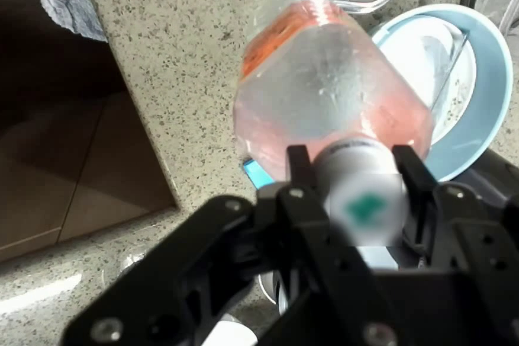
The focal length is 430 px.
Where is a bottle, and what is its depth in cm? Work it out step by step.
Pixel: (323, 94)
Edges: (257, 161), (384, 57)
Size in pixels = √((384 - 257)² + (161 - 57)²) = 164 px
Actual size ≈ 7.3 cm
Distance from the camera = focal length · actual size / size in pixels = 430 · 7.3 / 164 = 19.1 cm
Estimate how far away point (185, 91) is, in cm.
50.4
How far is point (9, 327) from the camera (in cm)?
56.3
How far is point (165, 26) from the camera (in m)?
0.47
